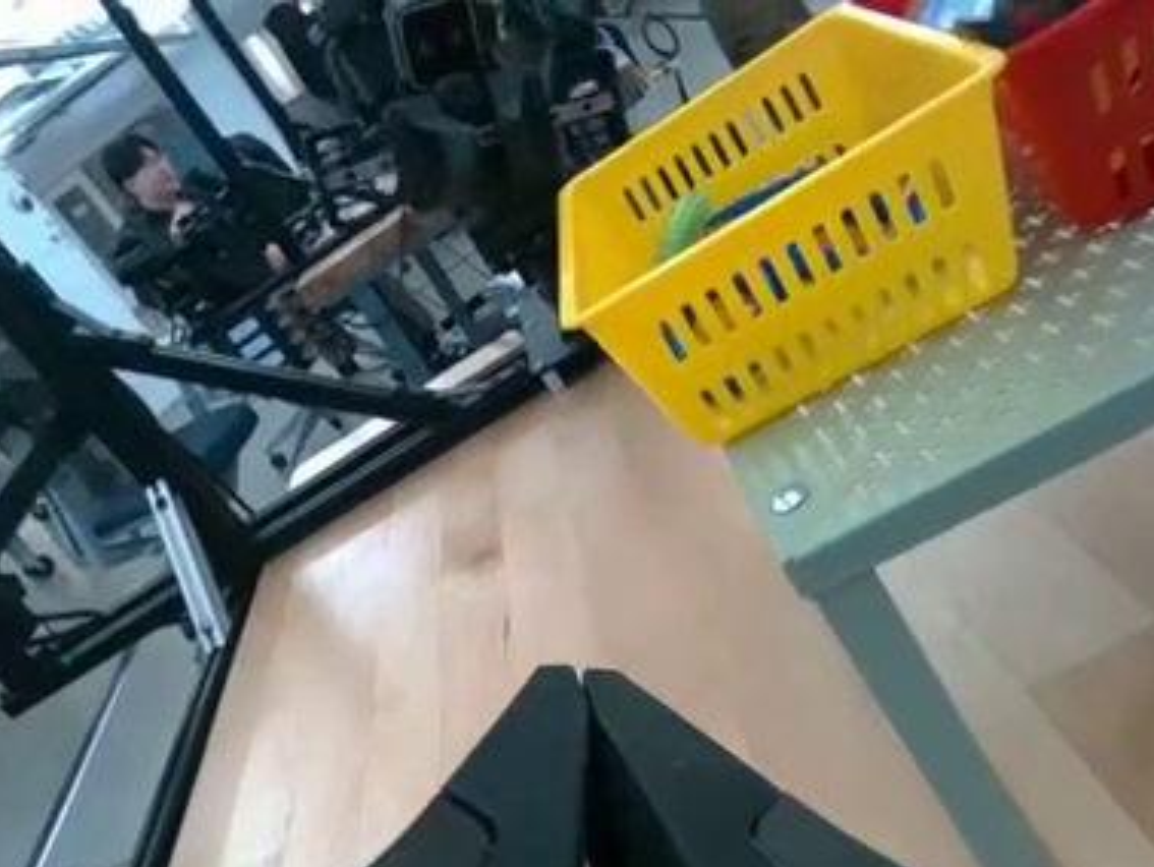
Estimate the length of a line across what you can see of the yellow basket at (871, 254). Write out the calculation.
Real span ≈ 10.2 cm
Edges: (591, 334), (992, 108)
Span in the image = √((992 - 591)² + (334 - 108)²) = 460 px
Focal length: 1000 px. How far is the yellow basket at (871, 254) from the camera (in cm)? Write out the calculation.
Depth = focal length · real span / span in the image = 1000 · 10.2 / 460 = 22.2 cm
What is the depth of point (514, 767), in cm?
8.0
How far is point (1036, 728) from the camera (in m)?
0.311
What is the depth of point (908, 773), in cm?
32.6
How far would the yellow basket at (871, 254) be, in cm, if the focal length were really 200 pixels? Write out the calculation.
Depth = focal length · real span / span in the image = 200 · 10.2 / 460 = 4.4 cm
